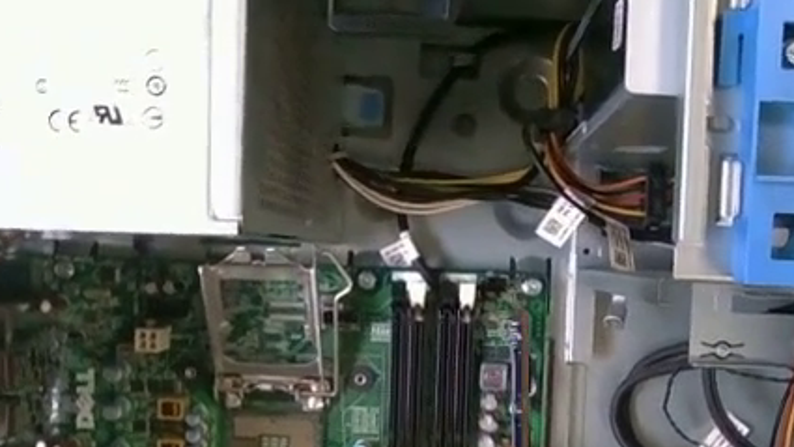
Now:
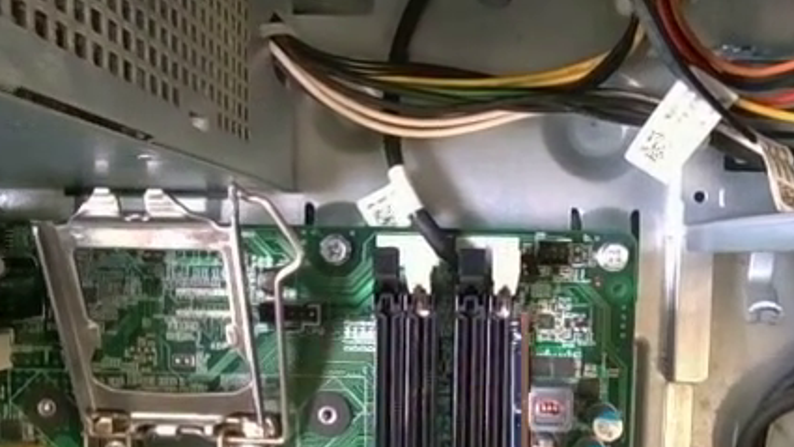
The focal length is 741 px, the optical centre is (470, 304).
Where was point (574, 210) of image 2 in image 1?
[512, 257]
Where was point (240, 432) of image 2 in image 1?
[308, 389]
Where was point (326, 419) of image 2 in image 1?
[359, 382]
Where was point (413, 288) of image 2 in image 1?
[414, 304]
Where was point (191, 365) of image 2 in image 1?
[278, 348]
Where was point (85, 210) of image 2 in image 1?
[231, 258]
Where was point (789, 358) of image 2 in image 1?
[639, 350]
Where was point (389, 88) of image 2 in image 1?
[401, 186]
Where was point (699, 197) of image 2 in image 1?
[586, 251]
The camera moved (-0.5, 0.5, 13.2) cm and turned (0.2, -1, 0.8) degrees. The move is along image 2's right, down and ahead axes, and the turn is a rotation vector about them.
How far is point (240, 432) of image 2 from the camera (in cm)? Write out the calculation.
In image 1: (308, 389)
Lens distortion: small
Without the rotation = (308, 389) rotated by (-0.2, 1, -0.8) degrees = (323, 393)
Shift in x = 323 - 240 = 83 px
Pixels from centre = 323 - 470 = -147 px
Depth = (focal length * move right - pixels from centre * move ahead) / shift = (741 * (-0.5) - (-147) * 13.2) / 83 = (-370.5 - (-1940.4)) / 83 = 1569.9 / 83 = 18.9 cm
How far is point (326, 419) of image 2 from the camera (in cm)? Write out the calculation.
In image 1: (359, 382)
Lens distortion: small
Without the rotation = (359, 382) rotated by (-0.2, 1, -0.8) degrees = (373, 386)
Shift in x = 373 - 326 = 47 px
Pixels from centre = 373 - 470 = -97 px
Depth = (focal length * move right - pixels from centre * move ahead) / shift = (741 * (-0.5) - (-97) * 13.2) / 47 = (-370.5 - (-1280.4)) / 47 = 909.9 / 47 = 19.4 cm
